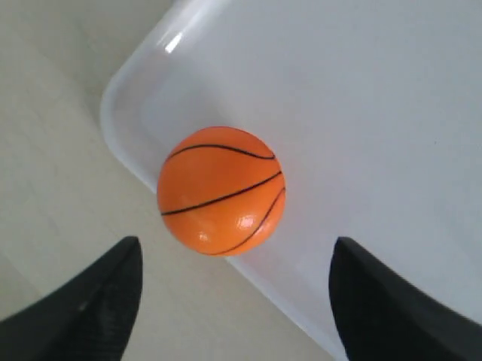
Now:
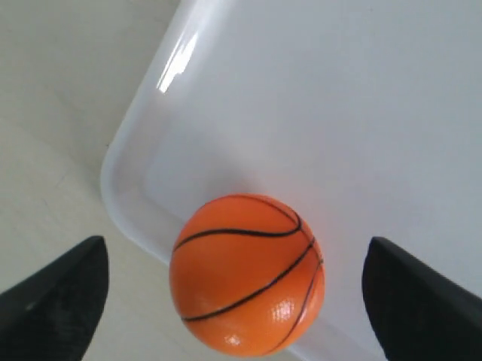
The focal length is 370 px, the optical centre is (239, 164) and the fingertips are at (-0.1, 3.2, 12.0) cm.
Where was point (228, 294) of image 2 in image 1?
[207, 194]
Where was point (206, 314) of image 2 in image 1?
[184, 208]
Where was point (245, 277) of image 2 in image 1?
[224, 182]
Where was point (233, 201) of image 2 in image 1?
[224, 129]
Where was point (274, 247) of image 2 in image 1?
[252, 164]
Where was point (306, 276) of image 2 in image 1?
[271, 194]
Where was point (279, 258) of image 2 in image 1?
[254, 173]
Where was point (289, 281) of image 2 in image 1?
[258, 193]
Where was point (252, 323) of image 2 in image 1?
[221, 221]
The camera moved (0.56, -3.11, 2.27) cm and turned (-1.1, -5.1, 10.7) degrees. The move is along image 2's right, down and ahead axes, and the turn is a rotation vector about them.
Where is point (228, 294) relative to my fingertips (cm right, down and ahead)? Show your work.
Same point in image 1: (207, 194)
Lens distortion: small
Corrected for the turn = (207, 194) rotated by (1.1, 5.1, -10.7) degrees = (245, 189)
Disparity in y = 189 - 294 = -105 px
Pixels from centre = 189 - 164 = 25 px
Depth = (focal length × move down - pixels from centre × move ahead) / disparity = (370 × (-3.11) - 25 × 2.27) / (-105) = (-1150.7 - 56.75) / (-105) = -1207.45 / (-105) = 11.5 cm
Right of the camera = (x - centre x) × depth / focal length = (228 - 239) × 11.5 / 370 = -0.3 cm
Down from the camera = (y - centre y) × depth / focal length = (294 - 164) × 11.5 / 370 = 4.0 cm
Offset = (right, down, depth) - fingertips = (-0.3, 4.0, 11.5) - (-0.1, 3.2, 12.0) = (-0.2, 0.8, -0.5) cm
Is that point where the fingertips would close? yes
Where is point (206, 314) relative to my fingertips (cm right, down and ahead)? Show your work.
Same point in image 1: (184, 208)
Lens distortion: small
Corrected for the turn = (184, 208) rotated by (1.1, 5.1, -10.7) degrees = (226, 207)
Disparity in y = 207 - 314 = -107 px
Pixels from centre = 207 - 164 = 43 px
Depth = (focal length × move down - pixels from centre × move ahead) / disparity = (370 × (-3.11) - 43 × 2.27) / (-107) = (-1150.7 - 97.61) / (-107) = -1248.31 / (-107) = 11.7 cm
Right of the camera = (x - centre x) × depth / focal length = (206 - 239) × 11.7 / 370 = -1.0 cm
Down from the camera = (y - centre y) × depth / focal length = (314 - 164) × 11.7 / 370 = 4.7 cm
Offset = (right, down, depth) - fingertips = (-1.0, 4.7, 11.7) - (-0.1, 3.2, 12.0) = (-0.9, 1.5, -0.3) cm
Is that point where the fingertips would close? maybe
